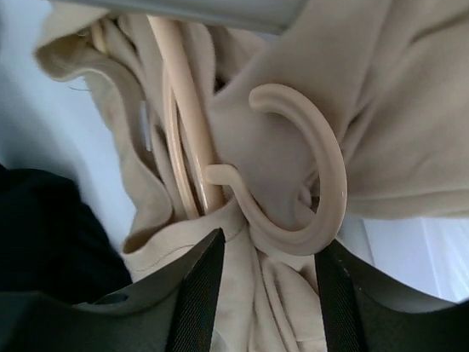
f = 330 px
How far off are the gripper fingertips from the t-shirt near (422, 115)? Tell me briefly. Approximately 8.0 cm.
